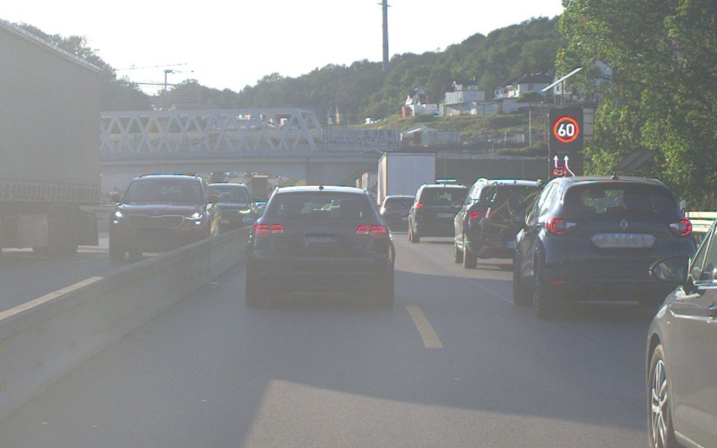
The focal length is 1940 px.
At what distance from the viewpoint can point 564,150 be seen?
75521mm

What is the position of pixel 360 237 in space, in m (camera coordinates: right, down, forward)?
(0.02, 0.14, 21.04)

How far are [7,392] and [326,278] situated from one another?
9605 mm

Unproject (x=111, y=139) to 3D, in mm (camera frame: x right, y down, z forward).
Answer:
(-5249, -1774, 41142)

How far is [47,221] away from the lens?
112ft

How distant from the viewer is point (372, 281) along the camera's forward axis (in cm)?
2104

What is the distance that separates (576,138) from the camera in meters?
75.5

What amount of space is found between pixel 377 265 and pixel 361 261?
0.86ft

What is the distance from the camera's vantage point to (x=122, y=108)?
42.9 metres

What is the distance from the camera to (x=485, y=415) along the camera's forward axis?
12.3 m

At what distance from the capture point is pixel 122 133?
42945 millimetres

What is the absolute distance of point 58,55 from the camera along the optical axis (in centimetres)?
3499

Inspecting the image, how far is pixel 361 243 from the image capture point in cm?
2080

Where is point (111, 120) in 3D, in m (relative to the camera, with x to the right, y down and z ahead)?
(-5.24, -2.17, 41.06)

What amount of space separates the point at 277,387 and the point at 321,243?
753cm

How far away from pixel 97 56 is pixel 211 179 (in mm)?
3577
